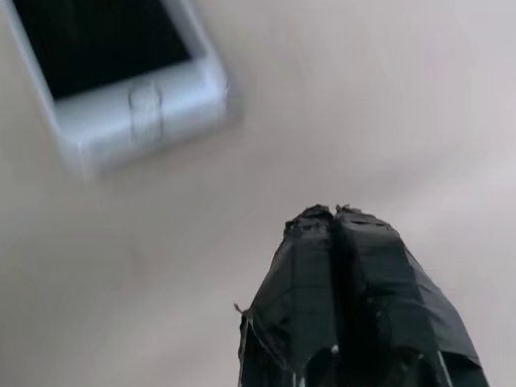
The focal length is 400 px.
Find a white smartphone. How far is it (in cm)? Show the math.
Position in the image: (124, 63)
Edges: (28, 67), (187, 0)
Size in pixels = sqrt((187 - 28)^2 + (67 - 0)^2) = 173 px
Actual size ≈ 6.0 cm
Distance from the camera = focal length * actual size / size in pixels = 400 * 6.0 / 173 = 13.9 cm
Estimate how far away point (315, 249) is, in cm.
7.3
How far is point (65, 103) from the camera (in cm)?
12.7
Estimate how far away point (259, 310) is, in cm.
6.4
